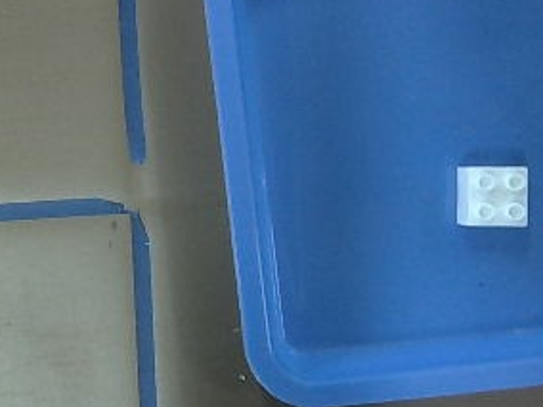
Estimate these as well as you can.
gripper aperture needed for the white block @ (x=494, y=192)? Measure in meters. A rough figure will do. About 0.04 meters
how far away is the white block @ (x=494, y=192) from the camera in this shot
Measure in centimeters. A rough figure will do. About 48 centimeters
